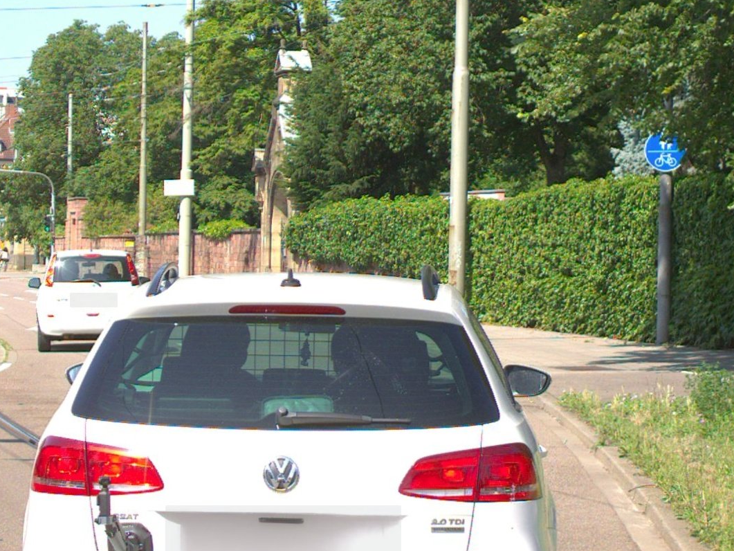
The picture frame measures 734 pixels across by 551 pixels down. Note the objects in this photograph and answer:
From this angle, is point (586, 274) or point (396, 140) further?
point (396, 140)

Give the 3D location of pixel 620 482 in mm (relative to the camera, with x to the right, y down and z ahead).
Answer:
(1790, 1447, 16810)

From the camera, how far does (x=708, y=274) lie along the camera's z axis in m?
33.7

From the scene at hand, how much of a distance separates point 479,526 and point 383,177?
53.1 meters

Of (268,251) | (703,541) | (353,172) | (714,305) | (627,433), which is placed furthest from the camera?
(268,251)

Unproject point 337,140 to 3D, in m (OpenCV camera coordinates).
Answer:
(-0.75, -3.34, 58.87)

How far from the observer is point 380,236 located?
175ft

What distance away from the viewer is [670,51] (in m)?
24.3

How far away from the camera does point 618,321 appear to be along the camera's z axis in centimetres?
3864

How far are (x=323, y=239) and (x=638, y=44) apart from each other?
3750 centimetres

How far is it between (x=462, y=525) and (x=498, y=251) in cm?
3747

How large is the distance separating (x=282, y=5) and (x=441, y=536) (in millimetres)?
58574

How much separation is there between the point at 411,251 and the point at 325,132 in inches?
359

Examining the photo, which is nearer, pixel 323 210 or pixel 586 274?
pixel 586 274

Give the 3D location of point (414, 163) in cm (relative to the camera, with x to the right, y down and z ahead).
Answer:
(122, -284, 6044)

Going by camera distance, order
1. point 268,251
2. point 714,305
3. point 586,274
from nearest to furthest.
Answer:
point 714,305 < point 586,274 < point 268,251

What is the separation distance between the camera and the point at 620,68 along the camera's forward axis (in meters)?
24.5

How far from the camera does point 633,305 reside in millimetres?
37659

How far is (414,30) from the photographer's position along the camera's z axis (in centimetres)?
5862

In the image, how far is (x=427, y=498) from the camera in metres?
6.63

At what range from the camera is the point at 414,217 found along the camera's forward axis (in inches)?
2037

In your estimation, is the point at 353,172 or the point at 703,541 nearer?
the point at 703,541

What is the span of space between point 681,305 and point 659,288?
1.33ft
